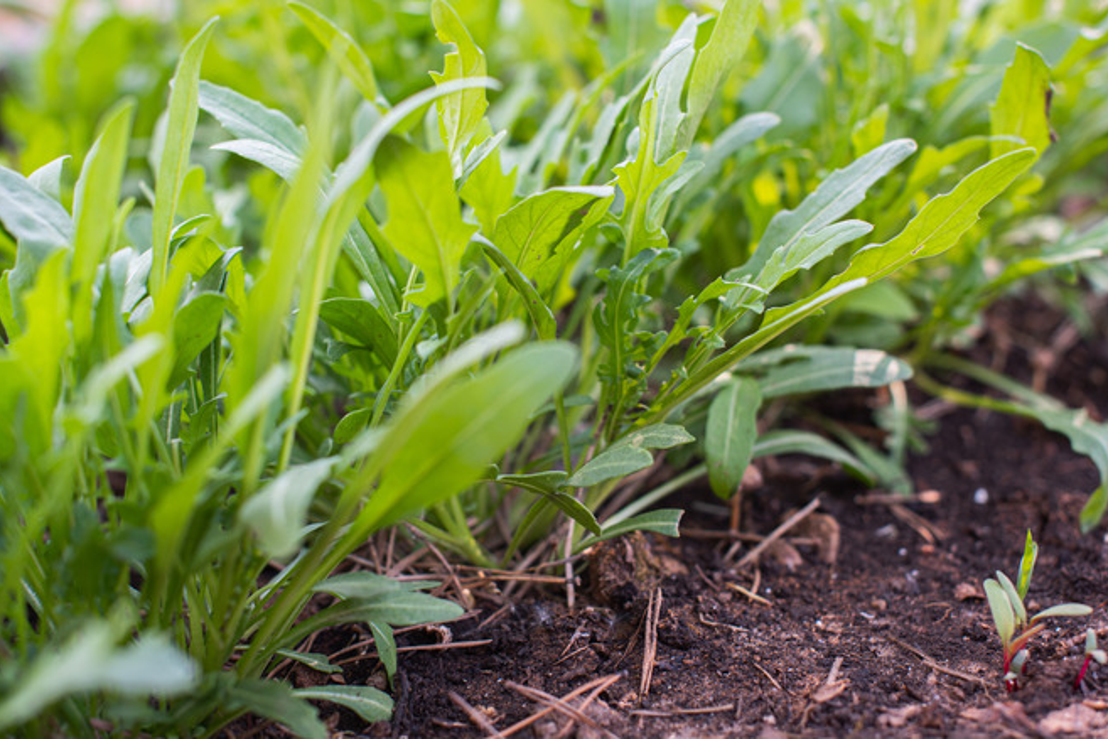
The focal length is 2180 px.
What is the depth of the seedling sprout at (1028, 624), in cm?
53.4
